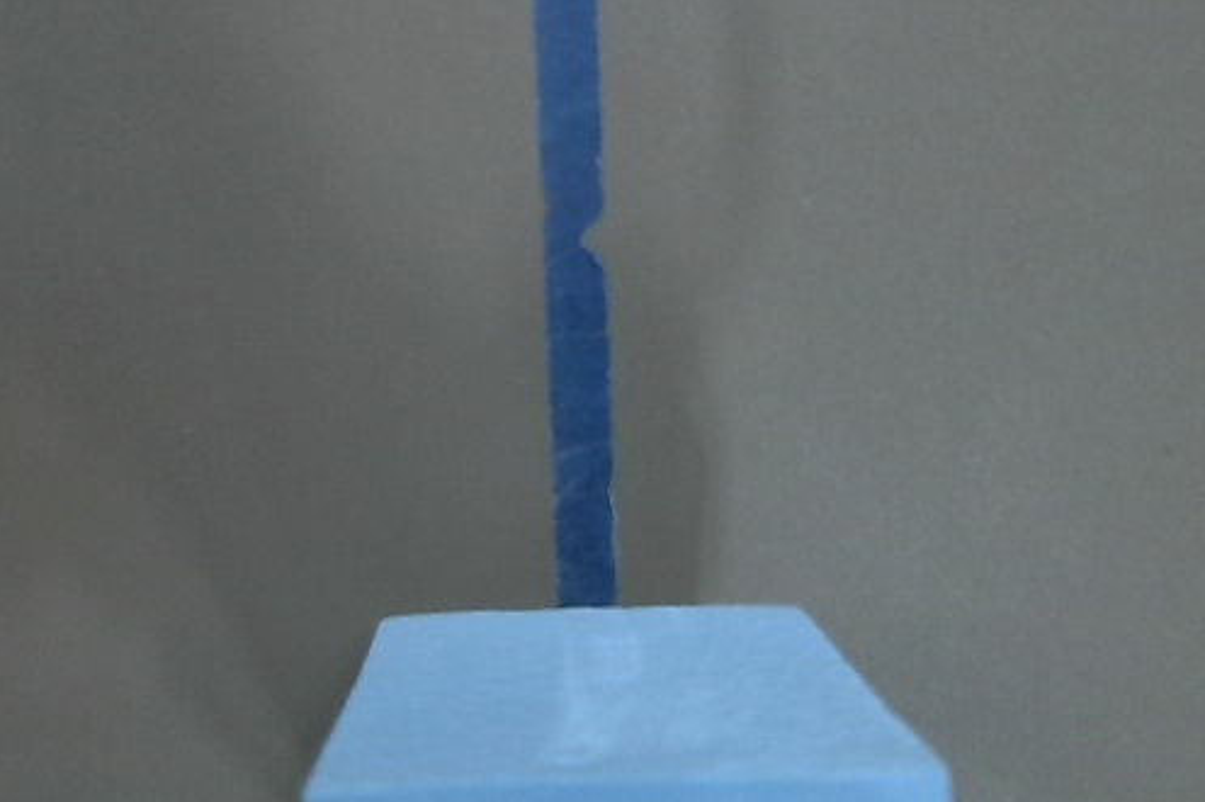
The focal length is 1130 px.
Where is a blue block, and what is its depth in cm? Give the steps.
Location: (564, 720)
Edges: (338, 719), (900, 719)
Span in the image = 900 − 338 = 562 px
Physical span ≈ 5.8 cm
Depth = focal length × physical span ÷ span in the image = 1130 × 5.8 ÷ 562 = 11.7 cm
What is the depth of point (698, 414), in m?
0.18
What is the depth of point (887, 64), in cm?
17.2
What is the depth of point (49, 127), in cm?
17.2
